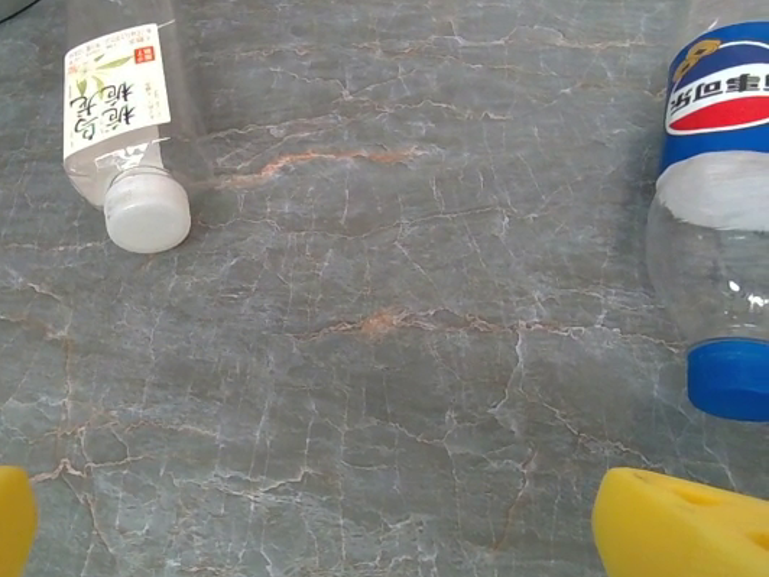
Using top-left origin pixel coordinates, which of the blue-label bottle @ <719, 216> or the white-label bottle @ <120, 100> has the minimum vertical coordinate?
The white-label bottle.

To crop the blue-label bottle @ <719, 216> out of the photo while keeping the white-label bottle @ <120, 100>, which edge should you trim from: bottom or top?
Bottom.

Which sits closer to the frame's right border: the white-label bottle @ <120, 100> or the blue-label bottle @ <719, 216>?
The blue-label bottle.

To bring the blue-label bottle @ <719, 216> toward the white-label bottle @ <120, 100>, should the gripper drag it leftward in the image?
Yes.

